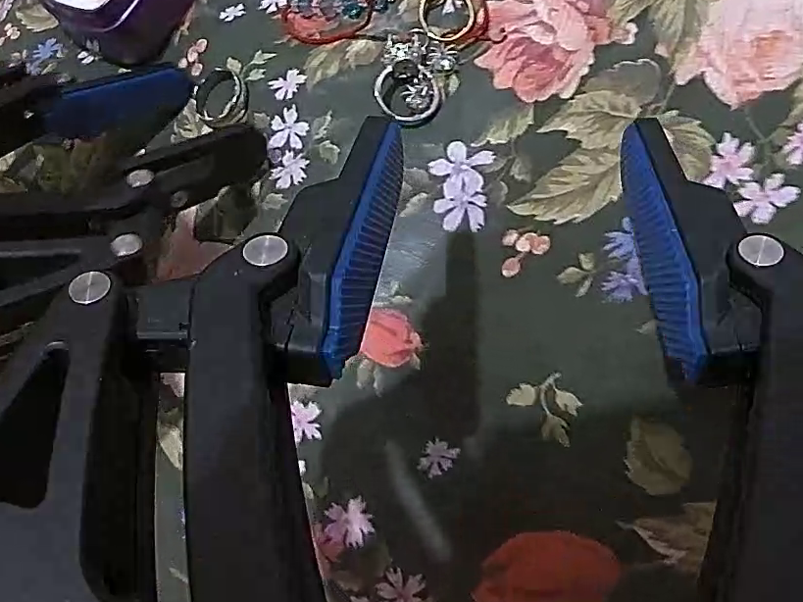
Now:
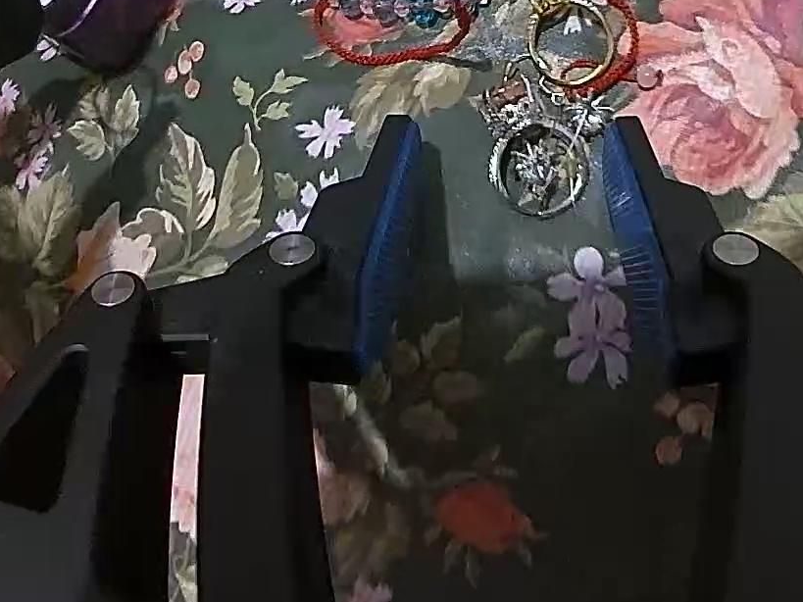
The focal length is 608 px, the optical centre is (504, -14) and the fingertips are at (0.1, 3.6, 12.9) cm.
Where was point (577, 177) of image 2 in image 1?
[440, 95]
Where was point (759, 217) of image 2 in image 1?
[569, 110]
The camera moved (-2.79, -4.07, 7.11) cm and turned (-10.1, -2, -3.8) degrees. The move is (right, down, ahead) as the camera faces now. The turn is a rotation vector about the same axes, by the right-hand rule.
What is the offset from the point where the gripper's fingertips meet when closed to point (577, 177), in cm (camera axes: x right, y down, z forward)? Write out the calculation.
Same point in image 1: (440, 95)
Lens distortion: small
With the camera's turn undone = (440, 95) rotated by (10.1, 2, 3.8) degrees = (459, -17)
Shift in y = -17 - 177 = -194 px
Pixels from centre = -17 - (-14) = -3 px
Depth = (focal length * move down - pixels from centre * move ahead) / shift = (608 * (-4.07) - (-3) * 7.11) / (-194) = (-2474.56 - (-21.33)) / (-194) = -2453.23 / (-194) = 12.6 cm
Right of the camera ~ 1.6 cm
Down from the camera ~ 4.1 cm
Offset = (right, down, depth) - fingertips = (1.6, 4.1, 12.6) - (0.1, 3.6, 12.9) = (1.5, 0.5, -0.3) cm
Between the fingers? yes
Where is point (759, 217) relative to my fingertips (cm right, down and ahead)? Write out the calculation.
Same point in image 1: (569, 110)
Lens distortion: too large to triangulate
Depth ~ 11.0 cm
Right of the camera ~ 5.2 cm
Down from the camera ~ 4.7 cm
Offset = (right, down, depth) - fingertips = (5.2, 4.7, 11.0) - (0.1, 3.6, 12.9) = (5.1, 1.1, -1.9) cm
Between the fingers? no
